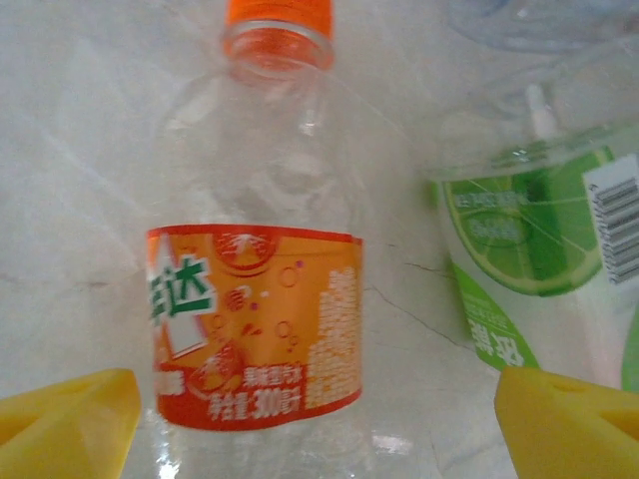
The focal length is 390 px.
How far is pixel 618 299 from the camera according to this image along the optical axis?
4.07 inches

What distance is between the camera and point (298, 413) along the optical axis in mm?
82

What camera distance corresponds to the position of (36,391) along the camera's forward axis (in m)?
0.076

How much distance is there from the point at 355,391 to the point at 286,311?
0.032m

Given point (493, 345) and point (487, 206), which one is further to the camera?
point (493, 345)

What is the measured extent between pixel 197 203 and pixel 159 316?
5.3 cm

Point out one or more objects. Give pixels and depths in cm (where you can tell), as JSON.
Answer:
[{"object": "clear orange-labelled plastic bottle", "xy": [255, 329]}, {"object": "green-label bottle", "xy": [524, 235], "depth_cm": 10.5}]

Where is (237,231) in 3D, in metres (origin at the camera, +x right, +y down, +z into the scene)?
(-0.016, -0.002, 0.080)

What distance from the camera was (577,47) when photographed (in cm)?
16.2

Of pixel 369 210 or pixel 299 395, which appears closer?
pixel 299 395

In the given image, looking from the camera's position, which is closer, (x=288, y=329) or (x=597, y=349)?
(x=288, y=329)

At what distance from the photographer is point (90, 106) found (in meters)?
0.117

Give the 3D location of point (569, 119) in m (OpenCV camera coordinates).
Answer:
(0.065, -0.031, 0.098)

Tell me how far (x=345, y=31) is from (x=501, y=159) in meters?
0.072

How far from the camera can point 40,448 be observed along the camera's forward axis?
0.061 m

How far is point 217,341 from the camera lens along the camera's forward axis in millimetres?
78

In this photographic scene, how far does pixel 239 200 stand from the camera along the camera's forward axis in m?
0.132

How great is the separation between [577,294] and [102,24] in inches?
6.15
